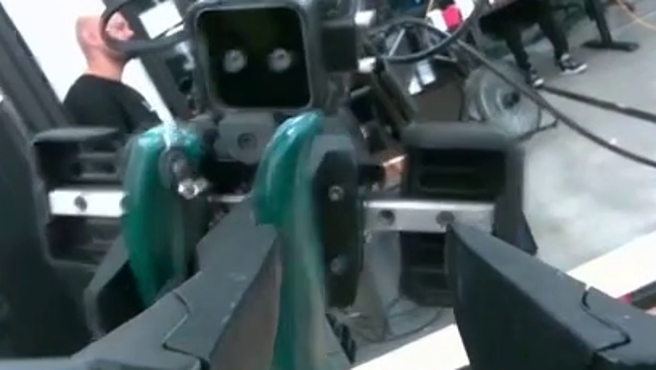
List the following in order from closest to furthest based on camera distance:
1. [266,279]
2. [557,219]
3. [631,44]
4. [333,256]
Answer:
[266,279], [333,256], [557,219], [631,44]

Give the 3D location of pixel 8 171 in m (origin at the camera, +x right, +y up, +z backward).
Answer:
(-1.938, 0.084, -3.140)

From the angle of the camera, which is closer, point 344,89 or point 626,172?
point 344,89

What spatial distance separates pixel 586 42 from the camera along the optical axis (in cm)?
450.6

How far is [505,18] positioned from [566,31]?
64.1 centimetres

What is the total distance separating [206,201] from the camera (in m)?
0.18

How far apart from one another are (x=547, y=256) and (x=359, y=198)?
2.38 metres

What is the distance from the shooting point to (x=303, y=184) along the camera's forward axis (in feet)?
0.48

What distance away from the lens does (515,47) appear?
423.1cm

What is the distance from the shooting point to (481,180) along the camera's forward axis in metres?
0.18

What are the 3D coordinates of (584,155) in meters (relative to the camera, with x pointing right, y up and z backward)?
(1.447, 0.170, -2.958)

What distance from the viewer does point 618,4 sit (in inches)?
176.43

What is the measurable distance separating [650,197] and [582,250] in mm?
434

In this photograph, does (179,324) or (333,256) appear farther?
(333,256)

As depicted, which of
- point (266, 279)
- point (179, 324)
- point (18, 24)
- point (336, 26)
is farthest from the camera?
point (18, 24)

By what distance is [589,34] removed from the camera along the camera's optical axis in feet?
14.62

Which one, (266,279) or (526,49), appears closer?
(266,279)

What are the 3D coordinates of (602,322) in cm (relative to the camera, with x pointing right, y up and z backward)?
(3.4, -1.7, -6.7)

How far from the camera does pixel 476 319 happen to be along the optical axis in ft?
0.30

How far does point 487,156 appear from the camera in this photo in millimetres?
178

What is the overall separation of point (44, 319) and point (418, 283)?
3206mm

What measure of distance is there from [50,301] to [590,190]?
9.779ft

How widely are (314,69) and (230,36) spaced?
33 millimetres
